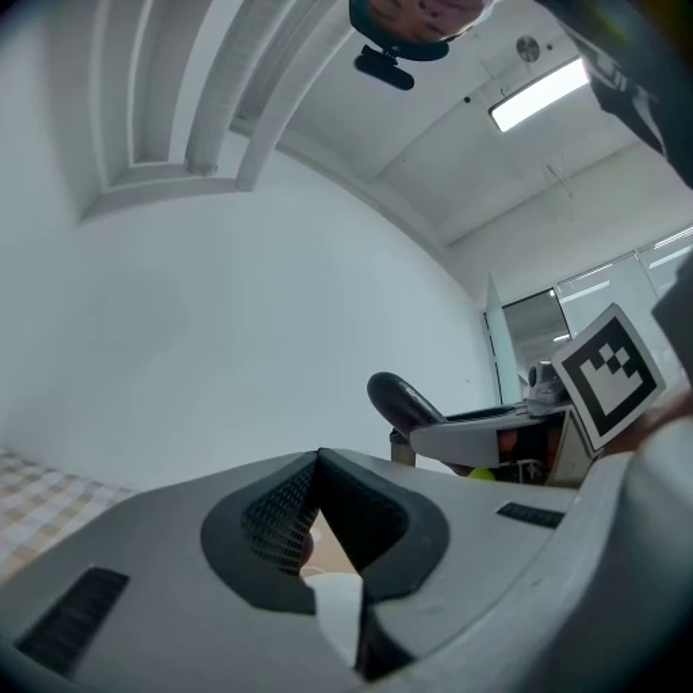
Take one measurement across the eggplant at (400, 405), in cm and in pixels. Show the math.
Real size: about 4.3 cm
Edges: (386, 420), (416, 390)
Apparent size = sqrt((416 - 386)^2 + (420 - 390)^2) = 42 px
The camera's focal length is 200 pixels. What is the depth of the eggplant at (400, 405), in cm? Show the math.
Distance = focal length * real size / apparent size = 200 * 4.3 / 42 = 20.5 cm
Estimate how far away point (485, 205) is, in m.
1.63
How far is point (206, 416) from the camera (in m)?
0.48
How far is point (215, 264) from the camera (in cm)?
57.2
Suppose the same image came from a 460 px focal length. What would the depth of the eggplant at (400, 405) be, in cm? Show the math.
Distance = focal length * real size / apparent size = 460 * 4.3 / 42 = 47.1 cm
